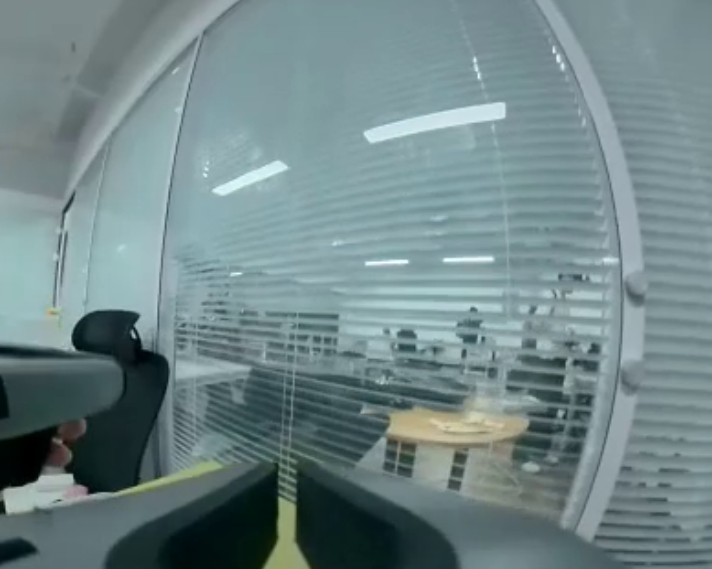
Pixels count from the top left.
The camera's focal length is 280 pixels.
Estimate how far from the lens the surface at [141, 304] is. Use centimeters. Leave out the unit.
78.1

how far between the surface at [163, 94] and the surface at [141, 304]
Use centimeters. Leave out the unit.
100.0

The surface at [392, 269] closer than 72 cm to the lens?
yep

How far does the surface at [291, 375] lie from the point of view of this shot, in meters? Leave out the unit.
0.518

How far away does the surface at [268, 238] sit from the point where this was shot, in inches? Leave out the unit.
22.7

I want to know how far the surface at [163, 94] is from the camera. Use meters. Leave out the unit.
0.971

